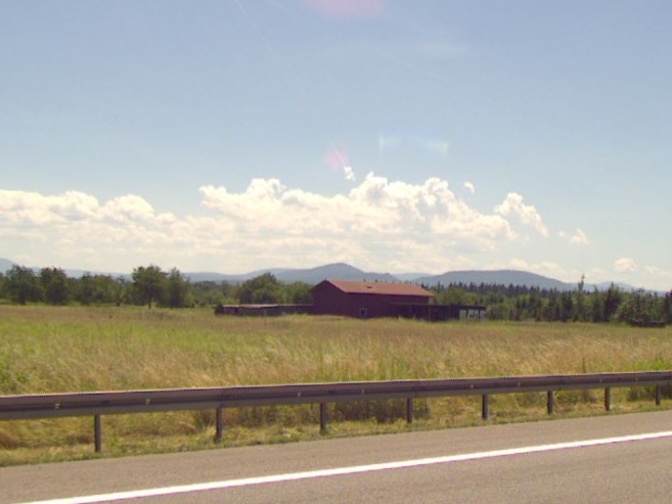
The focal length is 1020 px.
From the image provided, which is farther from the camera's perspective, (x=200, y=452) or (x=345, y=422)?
(x=345, y=422)

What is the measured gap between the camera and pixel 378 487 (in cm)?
981

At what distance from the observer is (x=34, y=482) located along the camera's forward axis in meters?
10.1

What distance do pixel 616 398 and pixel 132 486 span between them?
1682cm

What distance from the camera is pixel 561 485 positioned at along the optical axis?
1000 cm

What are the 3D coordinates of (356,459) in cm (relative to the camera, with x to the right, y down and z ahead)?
(24, 240, 1210)

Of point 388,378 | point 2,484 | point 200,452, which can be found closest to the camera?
point 2,484

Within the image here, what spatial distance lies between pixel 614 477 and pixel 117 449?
254 inches

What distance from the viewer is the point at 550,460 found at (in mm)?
11968

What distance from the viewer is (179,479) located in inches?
409

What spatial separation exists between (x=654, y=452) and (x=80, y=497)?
719 centimetres

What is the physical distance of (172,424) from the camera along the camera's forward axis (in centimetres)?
1627

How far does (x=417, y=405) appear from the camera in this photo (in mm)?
20089

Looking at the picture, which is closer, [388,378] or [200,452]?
[200,452]

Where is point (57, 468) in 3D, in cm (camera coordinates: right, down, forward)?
(-311, 233, 1119)

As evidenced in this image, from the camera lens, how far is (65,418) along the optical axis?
15.2 meters

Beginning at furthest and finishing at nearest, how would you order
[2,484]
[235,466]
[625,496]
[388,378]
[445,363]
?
[445,363] → [388,378] → [235,466] → [2,484] → [625,496]

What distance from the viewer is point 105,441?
553 inches

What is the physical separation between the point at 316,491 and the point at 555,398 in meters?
14.1

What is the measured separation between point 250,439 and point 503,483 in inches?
192

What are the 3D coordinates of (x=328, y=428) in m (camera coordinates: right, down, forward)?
(-0.10, 2.62, 15.46)

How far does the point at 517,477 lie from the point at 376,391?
612cm

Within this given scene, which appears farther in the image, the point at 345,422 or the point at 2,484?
the point at 345,422
